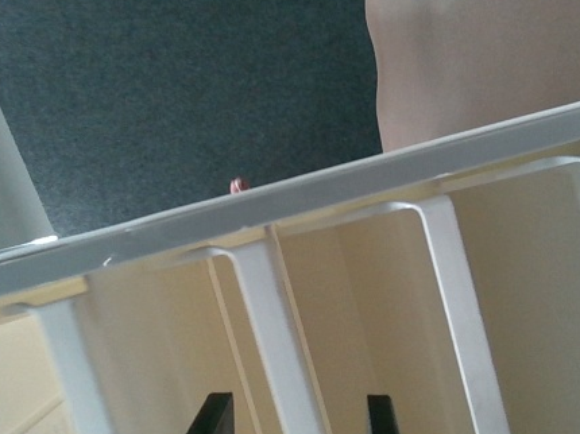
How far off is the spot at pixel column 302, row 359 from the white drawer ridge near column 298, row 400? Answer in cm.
I get 1.4 cm.
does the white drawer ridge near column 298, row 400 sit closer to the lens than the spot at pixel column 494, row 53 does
Yes.
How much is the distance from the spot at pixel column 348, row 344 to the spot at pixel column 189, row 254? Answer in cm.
7.3 cm or so.
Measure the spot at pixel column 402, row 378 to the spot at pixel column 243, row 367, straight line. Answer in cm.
approx 6.5 cm
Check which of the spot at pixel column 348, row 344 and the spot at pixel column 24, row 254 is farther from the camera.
The spot at pixel column 348, row 344, by depth.
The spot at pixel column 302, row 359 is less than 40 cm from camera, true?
Yes.
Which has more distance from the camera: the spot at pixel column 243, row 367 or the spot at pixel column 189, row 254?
Looks like the spot at pixel column 243, row 367.
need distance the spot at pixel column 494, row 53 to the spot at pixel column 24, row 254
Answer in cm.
roughly 26.4 cm
